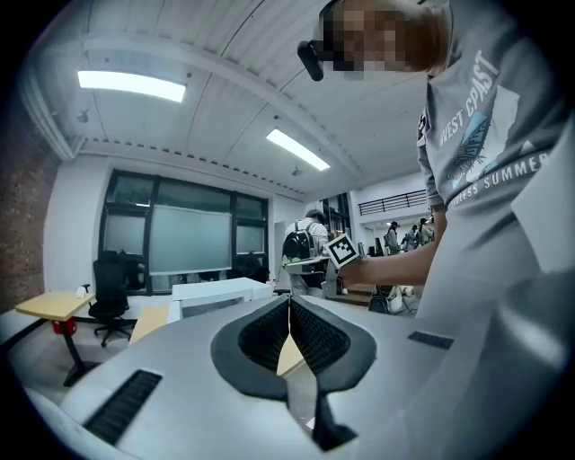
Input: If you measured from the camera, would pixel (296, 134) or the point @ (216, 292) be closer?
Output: The point @ (216, 292)
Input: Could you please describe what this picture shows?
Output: A fisheye view from a gripper shows a room with a person in a grey printed T-shirt on the right, tables, an office chair, large windows, and other people in the background.
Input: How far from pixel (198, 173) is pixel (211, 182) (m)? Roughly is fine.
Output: About 0.4 meters
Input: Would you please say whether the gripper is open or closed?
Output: The gripper looks closed, with the tips of its jaws together.
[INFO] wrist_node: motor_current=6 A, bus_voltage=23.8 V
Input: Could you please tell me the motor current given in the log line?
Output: 6 A
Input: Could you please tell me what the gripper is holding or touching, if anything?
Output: The gripper doesn't appear to be holding anything.
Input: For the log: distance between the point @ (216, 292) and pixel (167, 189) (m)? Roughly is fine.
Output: About 3.0 meters
